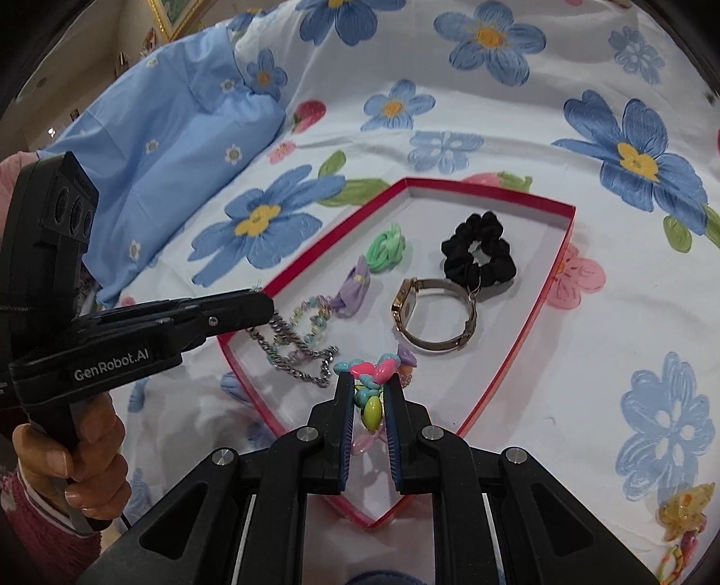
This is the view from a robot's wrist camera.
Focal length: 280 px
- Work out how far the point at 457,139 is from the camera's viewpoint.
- ~0.326 meters
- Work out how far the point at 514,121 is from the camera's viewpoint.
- ~0.308 meters
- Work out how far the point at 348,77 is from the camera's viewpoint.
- ~0.420 meters
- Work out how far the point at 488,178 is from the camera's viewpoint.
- ~0.286 meters
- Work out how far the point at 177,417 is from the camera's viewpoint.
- ~0.166 meters
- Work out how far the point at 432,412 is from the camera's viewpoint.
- ~0.154 meters
